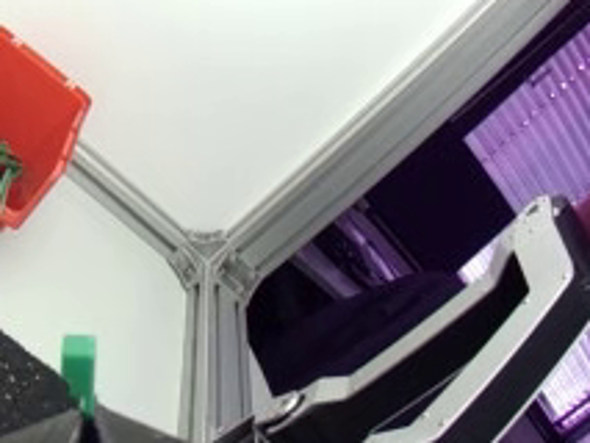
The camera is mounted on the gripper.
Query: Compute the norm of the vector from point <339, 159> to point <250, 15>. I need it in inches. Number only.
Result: 8.6
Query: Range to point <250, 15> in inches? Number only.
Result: 30.4
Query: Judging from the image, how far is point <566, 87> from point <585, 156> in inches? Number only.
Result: 14.4
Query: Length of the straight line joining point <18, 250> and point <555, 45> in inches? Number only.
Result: 101.0
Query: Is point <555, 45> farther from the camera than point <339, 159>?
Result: yep
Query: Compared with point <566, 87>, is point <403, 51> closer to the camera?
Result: yep
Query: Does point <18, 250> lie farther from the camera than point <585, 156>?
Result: nope
